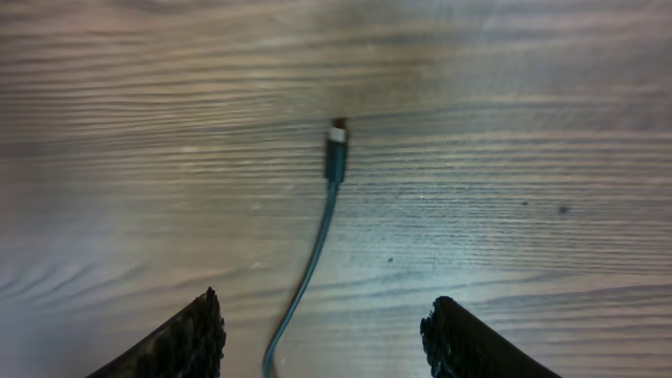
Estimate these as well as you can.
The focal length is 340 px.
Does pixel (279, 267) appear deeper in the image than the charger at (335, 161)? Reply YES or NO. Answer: YES.
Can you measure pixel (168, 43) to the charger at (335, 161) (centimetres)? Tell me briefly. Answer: They're about 10.4 centimeters apart.
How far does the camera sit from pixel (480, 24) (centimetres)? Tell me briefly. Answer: It's roughly 14.3 centimeters from the lens.
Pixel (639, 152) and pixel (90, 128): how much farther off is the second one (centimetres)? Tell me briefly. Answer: Pixel (90, 128) sits 5.1 centimeters further back.
